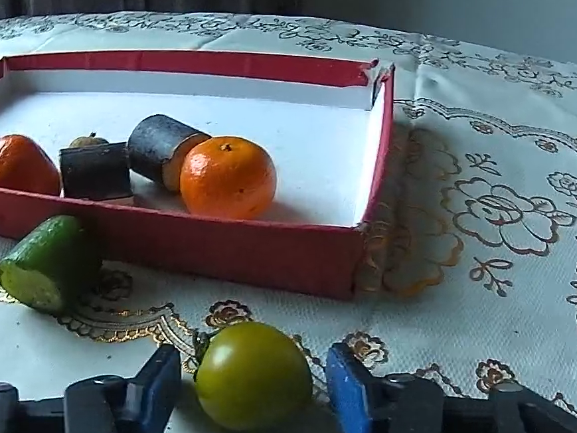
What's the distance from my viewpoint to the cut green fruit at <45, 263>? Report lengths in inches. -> That's 6.9 inches.
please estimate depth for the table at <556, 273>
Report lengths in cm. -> 20.5 centimeters or so.
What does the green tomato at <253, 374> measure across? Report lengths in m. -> My estimate is 0.034 meters.
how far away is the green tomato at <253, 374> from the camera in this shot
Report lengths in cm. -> Looks like 13.6 centimeters.
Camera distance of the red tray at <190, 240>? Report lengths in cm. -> Estimated at 19.0 centimeters.
